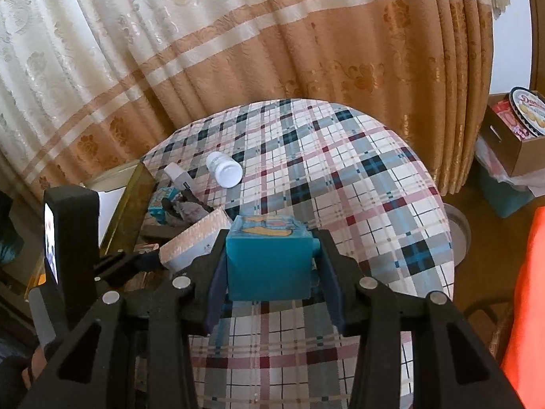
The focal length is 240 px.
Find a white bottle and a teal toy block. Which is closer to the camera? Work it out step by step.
White bottle: pixel (222, 167), depth ≈ 28.6 cm
Teal toy block: pixel (270, 251), depth ≈ 10.1 cm
Compare the depths: 10.1 < 28.6
Closer to the camera: teal toy block
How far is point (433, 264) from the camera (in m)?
0.139
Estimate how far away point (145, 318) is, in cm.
6.1
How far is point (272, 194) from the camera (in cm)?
26.8
